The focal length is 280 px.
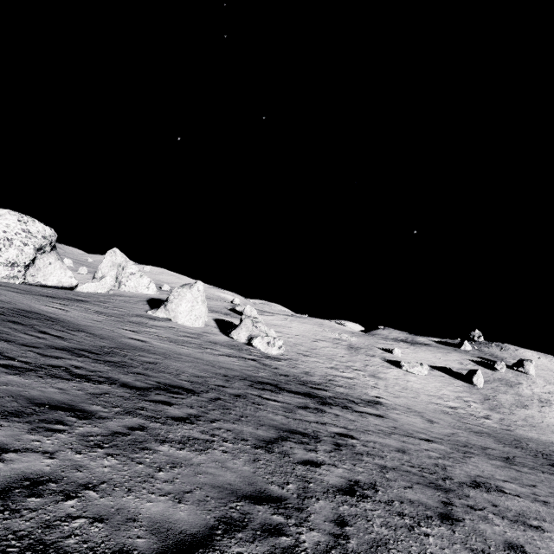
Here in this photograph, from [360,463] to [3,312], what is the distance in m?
16.6

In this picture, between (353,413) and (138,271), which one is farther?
(138,271)

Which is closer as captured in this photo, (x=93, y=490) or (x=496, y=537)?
(x=93, y=490)

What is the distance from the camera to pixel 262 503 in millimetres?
4375

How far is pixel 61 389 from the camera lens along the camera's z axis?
6.40 m

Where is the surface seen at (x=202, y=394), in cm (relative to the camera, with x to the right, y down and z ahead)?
(-257, 402, 950)

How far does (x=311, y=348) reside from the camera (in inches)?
1385

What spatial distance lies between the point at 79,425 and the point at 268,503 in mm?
3627

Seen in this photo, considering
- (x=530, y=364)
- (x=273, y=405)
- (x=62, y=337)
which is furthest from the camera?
(x=530, y=364)

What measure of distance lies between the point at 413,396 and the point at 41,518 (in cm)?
3142

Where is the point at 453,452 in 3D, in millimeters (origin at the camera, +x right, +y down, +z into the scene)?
(7537, 7500, 11852)

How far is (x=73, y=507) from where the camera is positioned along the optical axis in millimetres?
3166

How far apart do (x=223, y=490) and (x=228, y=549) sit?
1185mm

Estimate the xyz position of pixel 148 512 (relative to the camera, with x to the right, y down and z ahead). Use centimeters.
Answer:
(-160, 293, 344)

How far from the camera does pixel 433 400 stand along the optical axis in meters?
28.4

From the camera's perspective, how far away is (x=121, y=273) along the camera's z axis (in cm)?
4838

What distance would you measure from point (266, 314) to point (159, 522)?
1859 inches

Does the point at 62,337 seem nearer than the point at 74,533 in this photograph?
No

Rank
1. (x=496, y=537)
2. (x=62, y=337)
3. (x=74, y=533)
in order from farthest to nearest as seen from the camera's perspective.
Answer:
(x=62, y=337) > (x=496, y=537) > (x=74, y=533)

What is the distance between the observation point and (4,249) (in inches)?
1086

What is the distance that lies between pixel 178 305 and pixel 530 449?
96.8 feet

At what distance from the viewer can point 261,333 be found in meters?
26.5

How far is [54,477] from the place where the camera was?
11.6 ft
